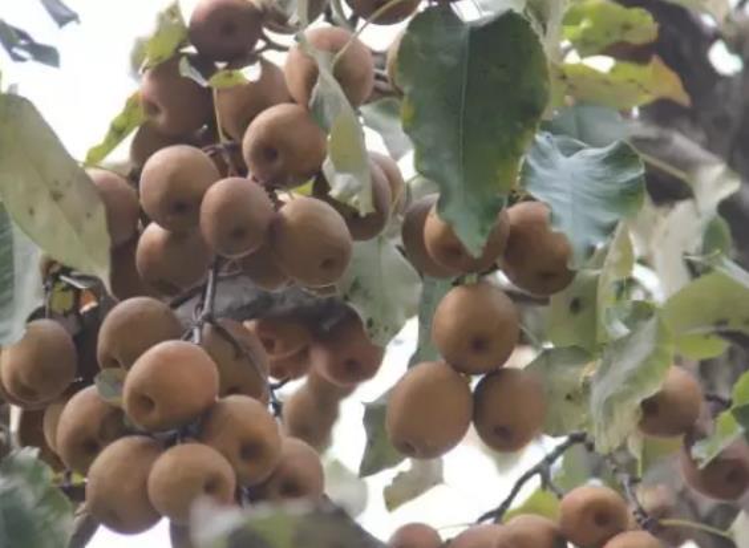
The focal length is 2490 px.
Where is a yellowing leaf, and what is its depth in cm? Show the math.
Location: (624, 84)
Edge pixels: (562, 81), (683, 86)
Size in pixels = √((683 − 562)² + (86 − 81)²) = 121 px
Actual size ≈ 5.1 cm
Depth = focal length × actual size ÷ size in pixels = 2490 × 5.1 ÷ 121 = 105.0 cm
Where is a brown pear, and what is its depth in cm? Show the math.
Location: (124, 486)
Edge pixels: (117, 531), (130, 437)
Size in pixels = √((130 − 117)² + (531 − 437)²) = 95 px
Actual size ≈ 3.2 cm
Depth = focal length × actual size ÷ size in pixels = 2490 × 3.2 ÷ 95 = 83.9 cm
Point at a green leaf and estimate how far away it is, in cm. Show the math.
Location: (470, 110)
Edge pixels: (470, 23), (473, 254)
Size in pixels = √((473 − 470)² + (254 − 23)²) = 231 px
Actual size ≈ 7.8 cm
Depth = focal length × actual size ÷ size in pixels = 2490 × 7.8 ÷ 231 = 84.1 cm
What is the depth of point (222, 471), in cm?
82.0
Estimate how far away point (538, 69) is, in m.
0.835
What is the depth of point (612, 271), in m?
0.925
